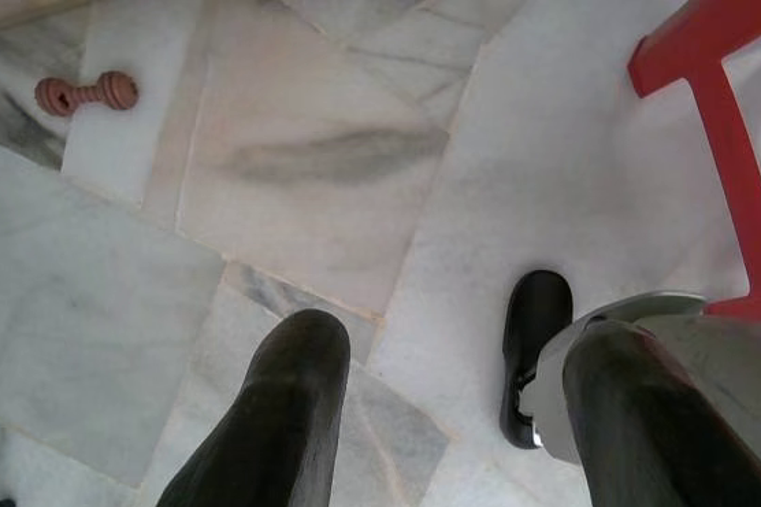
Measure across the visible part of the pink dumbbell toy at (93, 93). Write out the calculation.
Actual size ≈ 11.9 cm
Edge pixels: (36, 99), (137, 89)
Apparent size = √((137 − 36)² + (99 − 89)²) = 101 px
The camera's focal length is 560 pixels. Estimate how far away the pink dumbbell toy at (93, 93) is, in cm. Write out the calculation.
Depth = focal length × actual size ÷ apparent size = 560 × 11.9 ÷ 101 = 66.0 cm
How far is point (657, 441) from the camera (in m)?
0.069
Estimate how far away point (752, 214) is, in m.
0.479
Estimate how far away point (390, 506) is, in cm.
66.5
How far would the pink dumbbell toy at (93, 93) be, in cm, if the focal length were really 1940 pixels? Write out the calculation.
Depth = focal length × actual size ÷ apparent size = 1940 × 11.9 ÷ 101 = 228.6 cm
